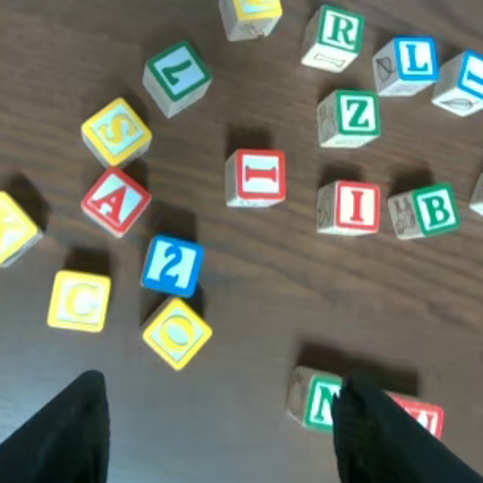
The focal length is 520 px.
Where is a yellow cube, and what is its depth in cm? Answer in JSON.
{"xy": [176, 330], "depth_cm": 28.9}
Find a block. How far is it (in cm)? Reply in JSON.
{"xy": [0, 231], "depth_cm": 27.4}
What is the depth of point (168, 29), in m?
0.339
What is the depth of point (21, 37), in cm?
31.8
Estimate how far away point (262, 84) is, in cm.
34.9
